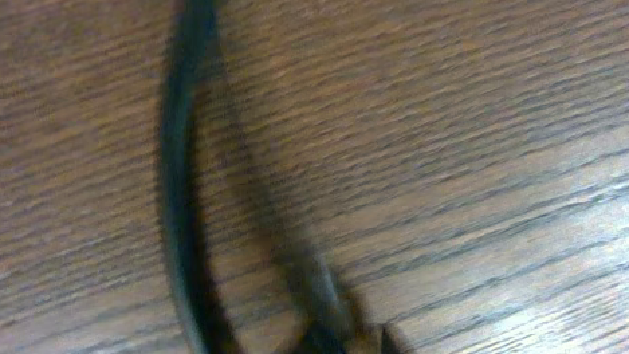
Input: Could you work out the distance between pixel 118,317 and pixel 238,195? (in inches)
Output: ~1.4 inches
Input: Distance of pixel 118,317 from the lens? (in inches)
Output: ~3.8 inches
Input: What's the range from the camera to pixel 208,200? (in inches)
Output: ~3.7 inches
